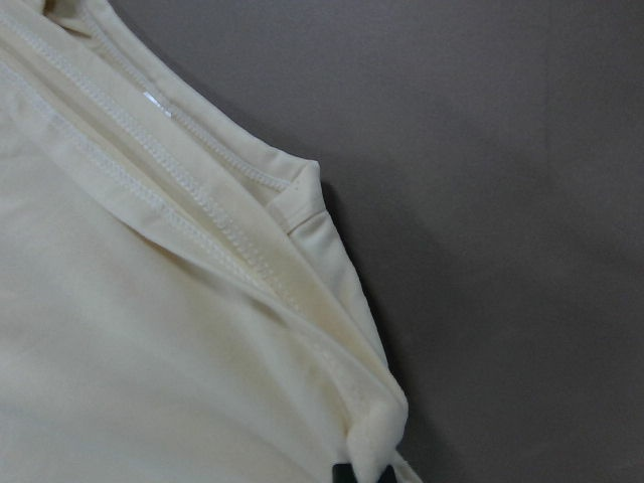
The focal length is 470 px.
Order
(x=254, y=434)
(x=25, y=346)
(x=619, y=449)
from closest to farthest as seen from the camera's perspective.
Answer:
1. (x=619, y=449)
2. (x=254, y=434)
3. (x=25, y=346)

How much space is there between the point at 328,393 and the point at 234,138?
11.9cm

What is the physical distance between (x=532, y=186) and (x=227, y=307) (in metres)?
0.137

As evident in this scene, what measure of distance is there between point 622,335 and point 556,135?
0.078 m

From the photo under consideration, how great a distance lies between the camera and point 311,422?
18.2 centimetres

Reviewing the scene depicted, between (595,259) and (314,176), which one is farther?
(314,176)

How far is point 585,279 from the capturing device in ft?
0.569

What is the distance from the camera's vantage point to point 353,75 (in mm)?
196

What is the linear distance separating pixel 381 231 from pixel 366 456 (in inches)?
3.38

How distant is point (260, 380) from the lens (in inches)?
7.79

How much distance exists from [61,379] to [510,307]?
21.3cm

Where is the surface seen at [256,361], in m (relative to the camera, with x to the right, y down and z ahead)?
(-0.029, 0.052, 0.200)

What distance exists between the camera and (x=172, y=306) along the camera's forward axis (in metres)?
0.216

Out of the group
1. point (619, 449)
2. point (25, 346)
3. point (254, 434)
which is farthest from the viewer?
point (25, 346)

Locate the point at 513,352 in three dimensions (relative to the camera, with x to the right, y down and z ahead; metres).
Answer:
(0.074, 0.044, 0.182)

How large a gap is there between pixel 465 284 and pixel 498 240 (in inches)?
0.84

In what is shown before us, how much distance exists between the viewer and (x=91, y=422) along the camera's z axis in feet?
0.723

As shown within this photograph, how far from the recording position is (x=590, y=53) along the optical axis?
0.564ft

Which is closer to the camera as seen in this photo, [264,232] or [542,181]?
[542,181]

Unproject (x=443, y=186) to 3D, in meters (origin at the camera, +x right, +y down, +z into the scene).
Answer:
(0.048, -0.021, 0.186)

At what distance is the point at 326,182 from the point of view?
0.201 metres

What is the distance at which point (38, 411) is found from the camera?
23.1cm

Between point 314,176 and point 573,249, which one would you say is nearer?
point 573,249
